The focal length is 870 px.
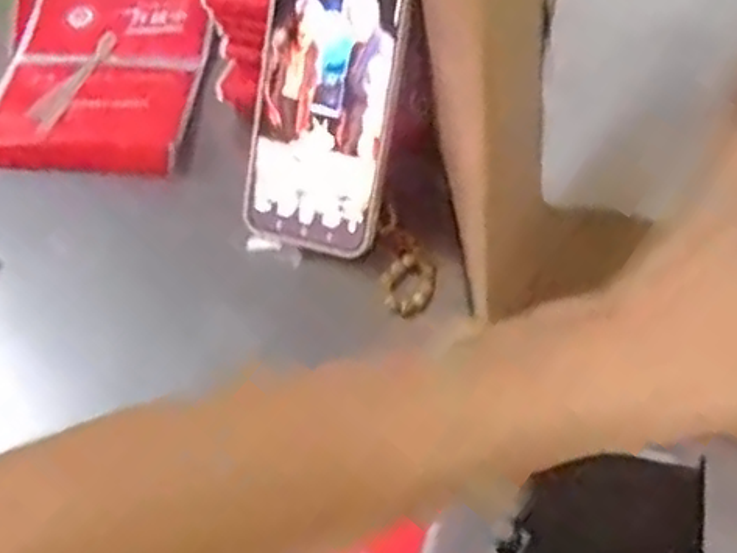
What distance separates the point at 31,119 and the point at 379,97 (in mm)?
222

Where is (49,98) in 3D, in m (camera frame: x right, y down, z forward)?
(-0.194, -0.108, 0.533)

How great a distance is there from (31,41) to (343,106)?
25.1 cm

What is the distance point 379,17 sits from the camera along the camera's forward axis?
43.4cm

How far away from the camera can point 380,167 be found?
1.464 ft

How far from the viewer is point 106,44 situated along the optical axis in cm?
56.8

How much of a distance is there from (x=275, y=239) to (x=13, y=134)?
7.01 inches

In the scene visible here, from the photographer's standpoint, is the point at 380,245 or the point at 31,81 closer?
the point at 380,245

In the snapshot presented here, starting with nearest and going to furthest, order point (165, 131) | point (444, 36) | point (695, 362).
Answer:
point (695, 362)
point (444, 36)
point (165, 131)

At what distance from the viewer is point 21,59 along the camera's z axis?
559 millimetres

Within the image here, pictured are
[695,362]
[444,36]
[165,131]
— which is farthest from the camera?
[165,131]

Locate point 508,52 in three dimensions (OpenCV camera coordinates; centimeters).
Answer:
(7.1, -11.4, 44.3)

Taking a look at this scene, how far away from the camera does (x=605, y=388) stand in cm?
22.6

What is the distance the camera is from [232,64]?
1.735 feet

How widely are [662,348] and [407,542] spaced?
18.4 centimetres

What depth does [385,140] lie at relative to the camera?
17.47 inches

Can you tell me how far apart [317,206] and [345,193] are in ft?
0.055

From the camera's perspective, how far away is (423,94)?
0.443m

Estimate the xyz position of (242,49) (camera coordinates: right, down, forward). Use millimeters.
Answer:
(-76, -137, 525)

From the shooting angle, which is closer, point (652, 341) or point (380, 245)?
point (652, 341)

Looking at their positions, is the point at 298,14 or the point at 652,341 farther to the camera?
the point at 298,14

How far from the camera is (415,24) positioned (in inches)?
17.00
